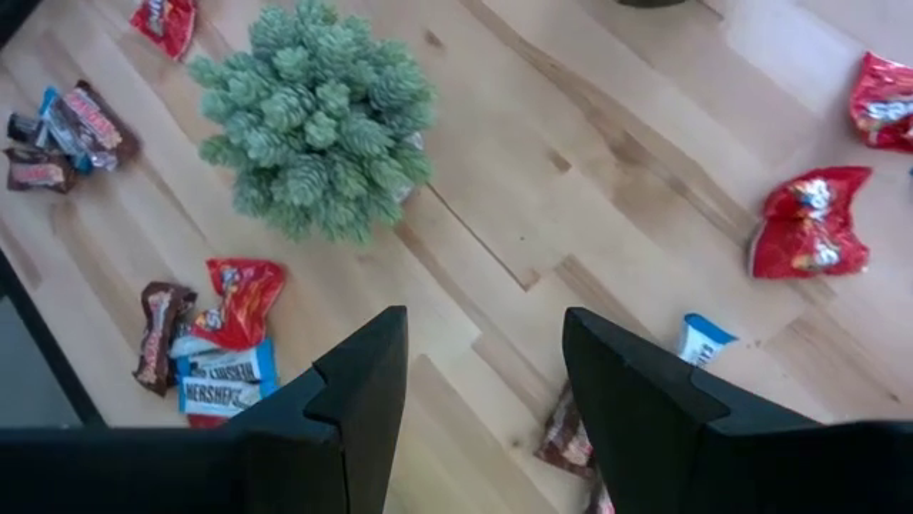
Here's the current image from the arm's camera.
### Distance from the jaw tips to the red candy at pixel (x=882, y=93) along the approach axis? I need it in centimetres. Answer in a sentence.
In the pointing direction, the distance still to close between the jaws and the red candy at pixel (x=882, y=93) is 20.4 cm.

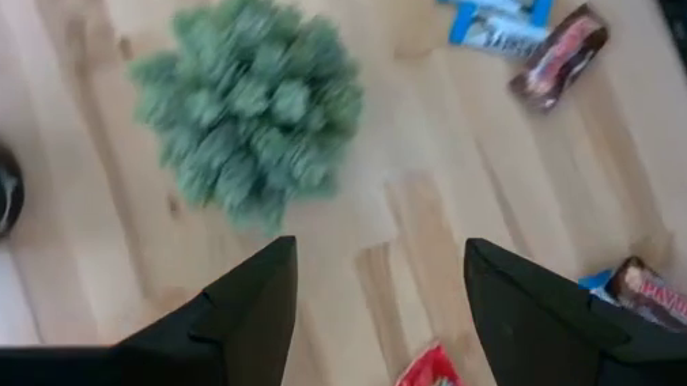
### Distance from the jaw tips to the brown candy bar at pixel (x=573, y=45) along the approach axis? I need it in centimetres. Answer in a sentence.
In the pointing direction, the distance still to close between the jaws and the brown candy bar at pixel (x=573, y=45) is 27.4 cm.

